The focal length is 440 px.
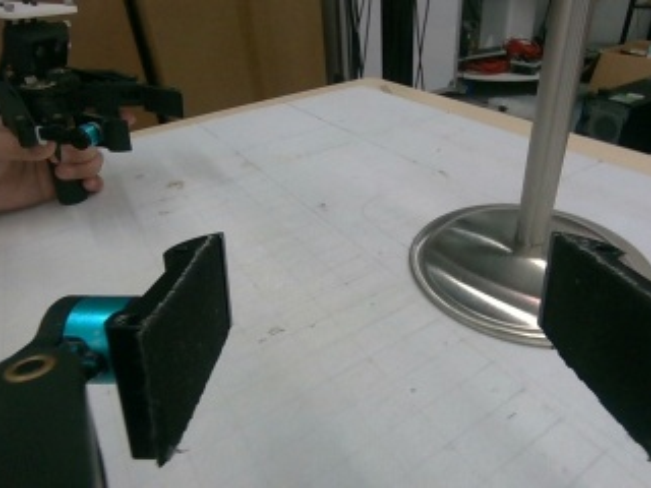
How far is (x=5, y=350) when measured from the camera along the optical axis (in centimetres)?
25.8

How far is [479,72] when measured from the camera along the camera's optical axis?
2.866 m

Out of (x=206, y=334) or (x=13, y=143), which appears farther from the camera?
(x=13, y=143)

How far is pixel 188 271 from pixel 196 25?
74.64 inches

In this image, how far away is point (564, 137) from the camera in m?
0.231

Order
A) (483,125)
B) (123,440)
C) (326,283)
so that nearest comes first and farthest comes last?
1. (123,440)
2. (326,283)
3. (483,125)

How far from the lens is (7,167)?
373 mm

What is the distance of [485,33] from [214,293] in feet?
11.348

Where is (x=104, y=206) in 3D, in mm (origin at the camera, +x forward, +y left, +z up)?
(408, 201, 34)

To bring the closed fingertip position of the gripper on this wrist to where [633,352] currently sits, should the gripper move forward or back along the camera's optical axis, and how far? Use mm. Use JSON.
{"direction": "back", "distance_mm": 41}

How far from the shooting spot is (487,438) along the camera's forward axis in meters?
0.185

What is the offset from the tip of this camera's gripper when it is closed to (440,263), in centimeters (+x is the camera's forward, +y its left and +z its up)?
(16.8, -6.1, -0.6)

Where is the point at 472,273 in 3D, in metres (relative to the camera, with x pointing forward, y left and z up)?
(0.265, -0.089, -0.018)

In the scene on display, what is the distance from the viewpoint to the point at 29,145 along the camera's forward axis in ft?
1.028

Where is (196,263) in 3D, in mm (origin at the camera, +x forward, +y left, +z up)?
(87, 25, -4)

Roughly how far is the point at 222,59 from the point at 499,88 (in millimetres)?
1875

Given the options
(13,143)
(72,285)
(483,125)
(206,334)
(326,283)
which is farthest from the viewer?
(483,125)

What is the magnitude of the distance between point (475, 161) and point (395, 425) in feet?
0.965

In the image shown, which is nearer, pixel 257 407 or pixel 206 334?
pixel 206 334

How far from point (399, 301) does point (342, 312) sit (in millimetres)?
35

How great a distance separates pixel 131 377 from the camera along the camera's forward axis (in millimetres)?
68

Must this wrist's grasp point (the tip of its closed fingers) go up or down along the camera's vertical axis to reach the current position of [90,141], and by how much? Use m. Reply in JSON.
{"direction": "up", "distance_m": 0.079}

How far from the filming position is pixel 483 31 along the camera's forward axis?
301.9 cm

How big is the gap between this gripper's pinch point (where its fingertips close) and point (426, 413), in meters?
0.116

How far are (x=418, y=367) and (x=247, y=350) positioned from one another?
91 millimetres

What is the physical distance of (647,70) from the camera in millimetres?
2137

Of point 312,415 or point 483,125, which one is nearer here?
point 312,415
